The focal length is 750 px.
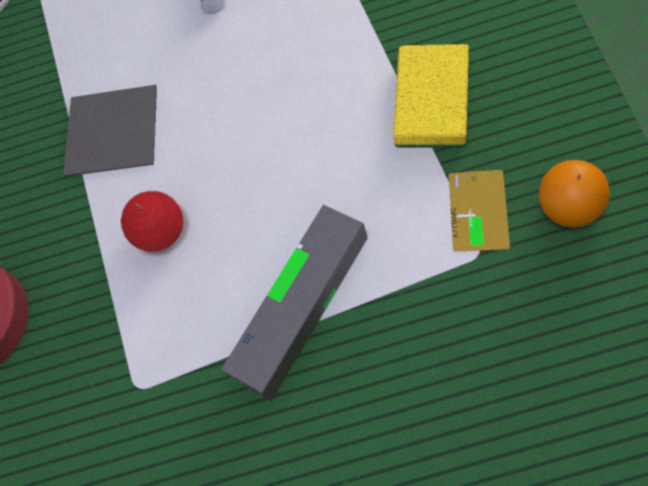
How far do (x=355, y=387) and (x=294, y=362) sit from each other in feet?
0.208

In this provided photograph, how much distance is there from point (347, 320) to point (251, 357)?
10.1 centimetres

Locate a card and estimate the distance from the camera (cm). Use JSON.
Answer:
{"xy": [478, 211], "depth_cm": 74.3}

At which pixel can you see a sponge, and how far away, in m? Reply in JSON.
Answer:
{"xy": [431, 96], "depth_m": 0.776}

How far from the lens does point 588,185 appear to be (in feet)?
2.216

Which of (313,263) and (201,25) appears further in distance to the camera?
(201,25)

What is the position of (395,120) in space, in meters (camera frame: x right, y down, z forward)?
(0.073, -0.125, 0.772)

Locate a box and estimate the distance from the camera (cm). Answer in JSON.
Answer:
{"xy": [296, 302], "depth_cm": 69.7}

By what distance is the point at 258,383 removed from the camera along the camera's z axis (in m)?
0.673

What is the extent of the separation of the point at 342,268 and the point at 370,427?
0.150 metres

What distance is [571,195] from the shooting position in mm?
677

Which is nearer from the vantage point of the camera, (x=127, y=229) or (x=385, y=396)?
(x=385, y=396)

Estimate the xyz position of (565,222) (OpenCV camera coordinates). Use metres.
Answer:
(0.222, -0.019, 0.693)

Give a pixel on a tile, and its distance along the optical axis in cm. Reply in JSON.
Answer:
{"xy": [111, 131], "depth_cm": 85.1}

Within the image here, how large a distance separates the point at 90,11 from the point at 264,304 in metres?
0.475

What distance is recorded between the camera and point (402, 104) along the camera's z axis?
77.8cm

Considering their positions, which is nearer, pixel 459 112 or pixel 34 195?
pixel 459 112

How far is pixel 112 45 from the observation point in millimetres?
906

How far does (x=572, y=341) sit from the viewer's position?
0.680 m

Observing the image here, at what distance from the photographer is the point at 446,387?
0.683 metres

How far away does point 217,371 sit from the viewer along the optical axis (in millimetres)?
724
